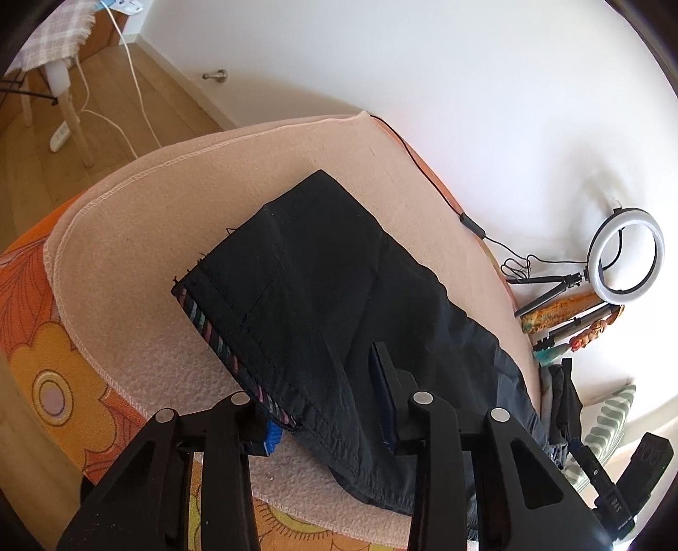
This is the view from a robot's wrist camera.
**Question:** How much further from the camera does the black pants located at column 339, row 305 appear to be than the spot at column 314, row 487? Use a full sentence.
**Answer:** The extra depth of the black pants located at column 339, row 305 over the spot at column 314, row 487 is 5.3 cm.

**Question:** Can you tell how far the spot at column 135, row 181 is from the camera? Use a full sentence.
**Answer:** The distance between the lens and the spot at column 135, row 181 is 10.3 cm.

**Question:** Is there a peach blanket in this image?
**Answer:** yes

